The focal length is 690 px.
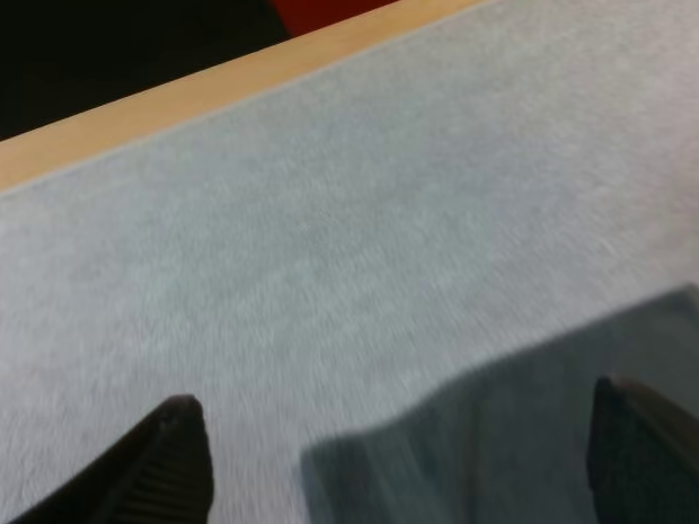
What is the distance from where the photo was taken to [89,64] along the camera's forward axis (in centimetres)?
57.1

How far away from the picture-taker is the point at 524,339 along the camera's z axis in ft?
1.338

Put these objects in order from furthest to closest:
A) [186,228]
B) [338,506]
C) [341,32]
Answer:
1. [341,32]
2. [186,228]
3. [338,506]

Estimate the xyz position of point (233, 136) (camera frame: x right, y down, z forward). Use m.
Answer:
(-0.079, -0.085, 0.472)

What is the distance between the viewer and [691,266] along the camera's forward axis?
44.3 centimetres

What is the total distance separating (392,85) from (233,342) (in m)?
0.232

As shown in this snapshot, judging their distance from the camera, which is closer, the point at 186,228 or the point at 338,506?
the point at 338,506

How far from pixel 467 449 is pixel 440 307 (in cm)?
8.7

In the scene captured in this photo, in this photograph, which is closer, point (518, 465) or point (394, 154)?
point (518, 465)

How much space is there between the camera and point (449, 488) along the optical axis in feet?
1.178

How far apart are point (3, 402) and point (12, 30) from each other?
0.336 m

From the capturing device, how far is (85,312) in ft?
1.304

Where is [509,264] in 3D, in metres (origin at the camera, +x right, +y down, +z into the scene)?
(0.101, 0.001, 0.435)

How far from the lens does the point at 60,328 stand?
1.285ft

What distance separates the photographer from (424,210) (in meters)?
0.453

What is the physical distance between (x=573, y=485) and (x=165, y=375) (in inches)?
8.98

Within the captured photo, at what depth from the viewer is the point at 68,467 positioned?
35.3 cm

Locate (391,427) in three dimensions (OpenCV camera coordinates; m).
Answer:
(0.023, 0.091, 0.375)

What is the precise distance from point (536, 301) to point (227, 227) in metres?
0.198

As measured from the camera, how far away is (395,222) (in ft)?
1.462

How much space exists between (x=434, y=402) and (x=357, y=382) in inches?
1.75

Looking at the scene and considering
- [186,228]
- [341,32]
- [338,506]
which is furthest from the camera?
[341,32]

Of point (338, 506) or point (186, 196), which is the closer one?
point (338, 506)
